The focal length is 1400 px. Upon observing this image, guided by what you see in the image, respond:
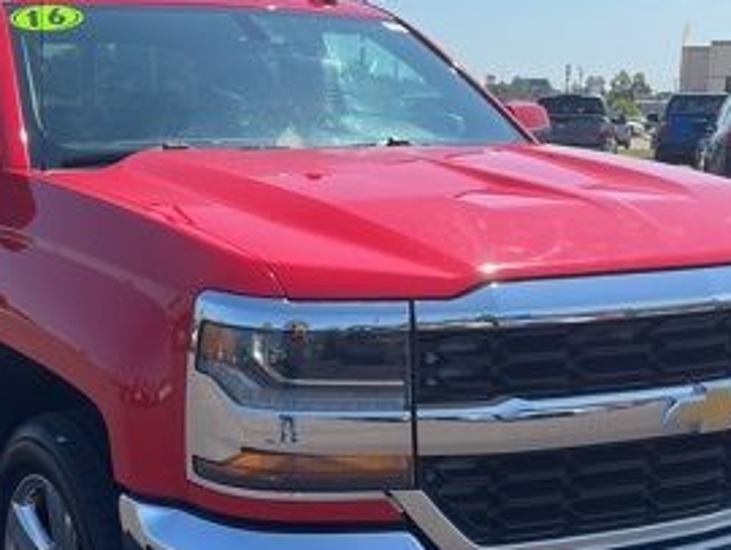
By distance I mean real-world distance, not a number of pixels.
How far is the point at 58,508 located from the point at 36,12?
168cm

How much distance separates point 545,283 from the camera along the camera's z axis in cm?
272

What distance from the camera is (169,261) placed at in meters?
2.82

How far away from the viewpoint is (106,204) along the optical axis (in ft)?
10.3

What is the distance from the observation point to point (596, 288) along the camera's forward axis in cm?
276

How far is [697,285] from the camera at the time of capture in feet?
9.44

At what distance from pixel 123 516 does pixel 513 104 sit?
2.95 m

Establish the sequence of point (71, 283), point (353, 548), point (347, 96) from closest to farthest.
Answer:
point (353, 548) → point (71, 283) → point (347, 96)

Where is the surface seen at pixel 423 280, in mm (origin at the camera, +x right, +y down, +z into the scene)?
(108, 11, 2659)

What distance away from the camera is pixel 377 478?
2.63 metres

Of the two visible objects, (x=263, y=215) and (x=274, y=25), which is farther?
(x=274, y=25)

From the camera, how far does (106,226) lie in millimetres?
3083

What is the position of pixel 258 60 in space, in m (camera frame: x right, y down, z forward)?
(-0.34, -0.68, 4.47)

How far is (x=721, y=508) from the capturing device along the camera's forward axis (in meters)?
3.03

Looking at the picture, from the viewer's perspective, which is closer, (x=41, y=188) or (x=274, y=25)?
(x=41, y=188)

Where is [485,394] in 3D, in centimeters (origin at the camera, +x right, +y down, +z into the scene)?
(23, 23, 268)

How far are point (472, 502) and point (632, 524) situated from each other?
38 centimetres

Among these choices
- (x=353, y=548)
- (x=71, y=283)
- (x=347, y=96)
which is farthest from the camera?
(x=347, y=96)

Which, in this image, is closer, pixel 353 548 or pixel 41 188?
pixel 353 548

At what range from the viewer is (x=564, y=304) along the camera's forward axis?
269cm

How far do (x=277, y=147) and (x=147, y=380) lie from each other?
4.67ft

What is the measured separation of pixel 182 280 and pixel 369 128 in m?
1.74

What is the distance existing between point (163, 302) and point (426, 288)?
0.54 metres
